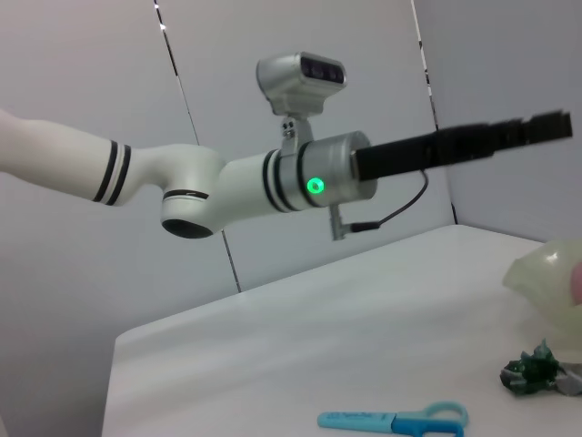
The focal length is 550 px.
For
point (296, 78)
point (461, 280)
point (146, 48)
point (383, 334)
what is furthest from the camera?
point (146, 48)

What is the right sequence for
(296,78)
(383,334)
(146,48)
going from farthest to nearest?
(146,48) → (383,334) → (296,78)

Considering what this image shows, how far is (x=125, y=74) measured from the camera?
2.729ft

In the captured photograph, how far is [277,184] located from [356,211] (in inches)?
18.16

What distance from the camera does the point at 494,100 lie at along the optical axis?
780mm

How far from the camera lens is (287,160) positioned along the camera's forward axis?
49.0 cm

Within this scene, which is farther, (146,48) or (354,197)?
(146,48)

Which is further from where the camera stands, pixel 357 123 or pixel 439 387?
pixel 357 123

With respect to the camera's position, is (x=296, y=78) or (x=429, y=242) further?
(x=429, y=242)

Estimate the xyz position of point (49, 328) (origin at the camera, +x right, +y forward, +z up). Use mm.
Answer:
(-380, 855, -166)

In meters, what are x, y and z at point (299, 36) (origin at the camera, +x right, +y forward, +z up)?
(0.004, 0.881, 0.291)

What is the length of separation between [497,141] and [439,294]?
0.999 ft

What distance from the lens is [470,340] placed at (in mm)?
547

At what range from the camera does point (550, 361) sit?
43.5 cm

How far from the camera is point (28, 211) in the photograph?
82.6cm

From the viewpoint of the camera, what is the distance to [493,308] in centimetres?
60.5

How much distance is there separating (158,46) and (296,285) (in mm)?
419

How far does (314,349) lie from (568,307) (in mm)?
262

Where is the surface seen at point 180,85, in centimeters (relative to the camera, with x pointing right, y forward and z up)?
(-18.0, 85.2, 20.8)

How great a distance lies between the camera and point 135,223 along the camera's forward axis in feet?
2.841

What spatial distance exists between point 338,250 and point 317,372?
1.318 feet

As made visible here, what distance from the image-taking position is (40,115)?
2.658 feet

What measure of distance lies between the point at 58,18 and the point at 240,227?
1.328 ft
